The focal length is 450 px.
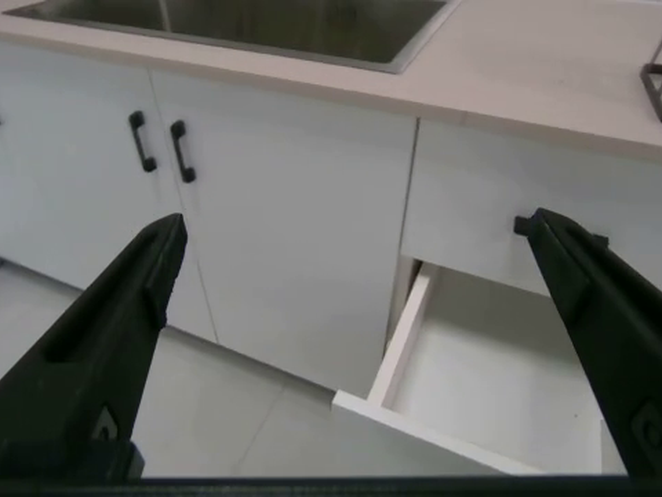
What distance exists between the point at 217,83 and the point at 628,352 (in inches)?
23.37

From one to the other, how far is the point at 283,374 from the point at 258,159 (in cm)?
58.9

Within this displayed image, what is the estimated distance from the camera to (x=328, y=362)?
0.881 m

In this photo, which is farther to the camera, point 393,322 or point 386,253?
point 393,322

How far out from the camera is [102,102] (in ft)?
2.288

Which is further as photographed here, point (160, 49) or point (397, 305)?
point (397, 305)

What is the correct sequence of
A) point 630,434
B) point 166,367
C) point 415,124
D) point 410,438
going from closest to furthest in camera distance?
1. point 630,434
2. point 410,438
3. point 415,124
4. point 166,367

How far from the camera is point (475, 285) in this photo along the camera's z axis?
830mm

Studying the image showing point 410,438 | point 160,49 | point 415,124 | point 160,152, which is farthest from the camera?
point 160,152

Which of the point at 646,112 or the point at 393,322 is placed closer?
the point at 646,112

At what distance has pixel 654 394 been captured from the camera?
8.2 cm

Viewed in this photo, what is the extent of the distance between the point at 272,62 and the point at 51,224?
695mm

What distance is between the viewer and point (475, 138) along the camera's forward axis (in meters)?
0.506

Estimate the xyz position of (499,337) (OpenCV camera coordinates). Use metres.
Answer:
(0.286, 0.151, 0.758)

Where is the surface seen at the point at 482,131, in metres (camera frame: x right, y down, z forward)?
(0.167, -0.129, 0.498)

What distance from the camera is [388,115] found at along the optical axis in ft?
1.738

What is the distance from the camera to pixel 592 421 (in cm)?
65.2

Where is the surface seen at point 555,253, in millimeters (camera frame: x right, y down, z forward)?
(60, 1, 120)

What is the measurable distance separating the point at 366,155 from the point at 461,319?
1.210 feet

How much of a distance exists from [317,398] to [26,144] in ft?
2.567

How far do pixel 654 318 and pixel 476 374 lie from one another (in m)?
0.667

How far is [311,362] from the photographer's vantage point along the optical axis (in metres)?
0.904

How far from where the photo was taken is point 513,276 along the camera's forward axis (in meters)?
0.600
